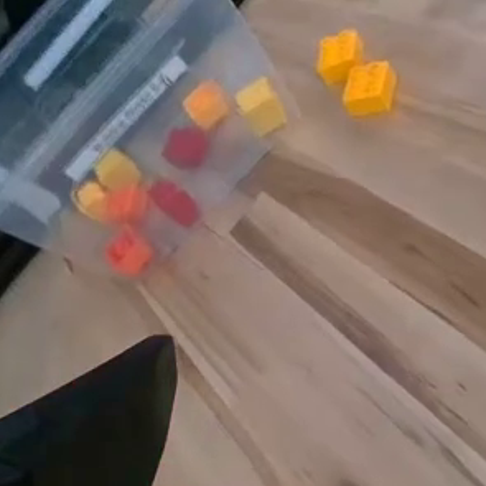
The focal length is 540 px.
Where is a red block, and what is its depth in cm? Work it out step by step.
Location: (186, 149)
Edge pixels: (178, 165), (196, 128)
Span in the image = sqrt((196 - 178)**2 + (165 - 128)**2) = 41 px
Physical span ~ 3.1 cm
Depth = focal length * physical span / span in the image = 540 * 3.1 / 41 = 40.8 cm
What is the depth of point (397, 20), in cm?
43.8
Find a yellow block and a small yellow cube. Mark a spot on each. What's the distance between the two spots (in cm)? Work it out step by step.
Yellow block: pixel (340, 46), depth ~ 42.9 cm
Small yellow cube: pixel (369, 91), depth ~ 39.1 cm
Difference across the image ~ 5.1 cm
Depth difference = 42.9 - 39.1 = 3.8 cm
Total distance = sqrt(difference across the image**2 + depth difference**2) = sqrt(5.1**2 + 3.8**2) = 6.4 cm
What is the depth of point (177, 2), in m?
0.315
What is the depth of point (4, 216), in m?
0.348
